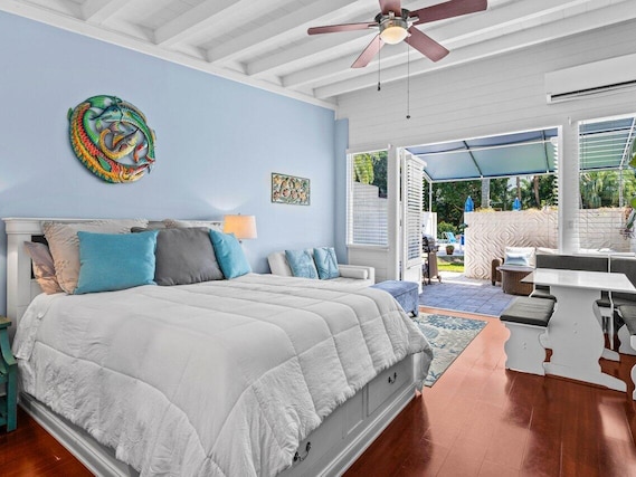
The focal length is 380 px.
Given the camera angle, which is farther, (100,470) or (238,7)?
(238,7)

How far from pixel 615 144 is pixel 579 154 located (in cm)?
37

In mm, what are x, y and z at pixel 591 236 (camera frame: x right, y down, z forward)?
(3037, -25, 4091)

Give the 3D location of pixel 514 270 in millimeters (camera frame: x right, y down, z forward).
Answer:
(3340, 550, 6305)

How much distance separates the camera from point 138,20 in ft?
11.8

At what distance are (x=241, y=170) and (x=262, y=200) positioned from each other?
1.54 feet

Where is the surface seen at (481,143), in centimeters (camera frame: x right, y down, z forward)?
(298, -173, 681)

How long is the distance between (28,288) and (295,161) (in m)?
3.43

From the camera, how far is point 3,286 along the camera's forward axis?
286cm

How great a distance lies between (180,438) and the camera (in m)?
1.34

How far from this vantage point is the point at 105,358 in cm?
181

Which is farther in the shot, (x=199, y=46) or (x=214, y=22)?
(x=199, y=46)

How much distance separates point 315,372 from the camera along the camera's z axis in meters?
1.68

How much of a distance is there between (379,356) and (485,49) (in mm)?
3607

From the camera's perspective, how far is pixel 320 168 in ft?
18.9

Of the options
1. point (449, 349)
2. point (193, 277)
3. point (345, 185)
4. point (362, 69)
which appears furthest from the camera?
point (345, 185)

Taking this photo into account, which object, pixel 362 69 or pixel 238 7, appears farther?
pixel 362 69

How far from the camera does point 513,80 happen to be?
441cm

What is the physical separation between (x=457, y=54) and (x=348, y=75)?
1.38m

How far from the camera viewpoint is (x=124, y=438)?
1.59m

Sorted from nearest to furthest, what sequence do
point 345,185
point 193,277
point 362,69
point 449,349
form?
point 193,277 → point 449,349 → point 362,69 → point 345,185

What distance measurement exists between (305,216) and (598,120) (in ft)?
12.0

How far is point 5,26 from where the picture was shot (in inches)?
114
